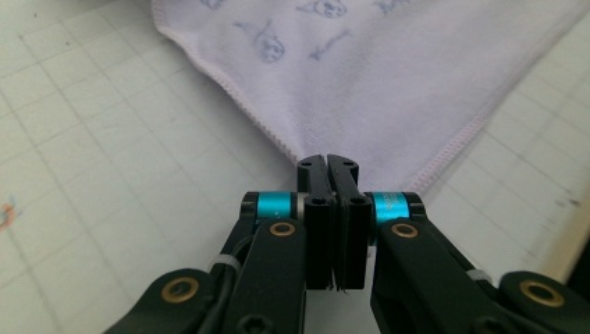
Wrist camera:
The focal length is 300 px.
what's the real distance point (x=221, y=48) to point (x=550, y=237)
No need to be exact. roughly 7in
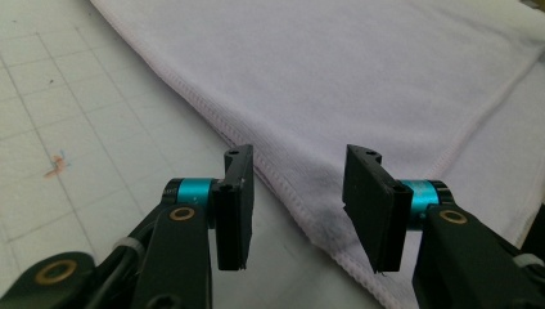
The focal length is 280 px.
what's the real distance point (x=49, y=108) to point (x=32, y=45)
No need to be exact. roughly 2in
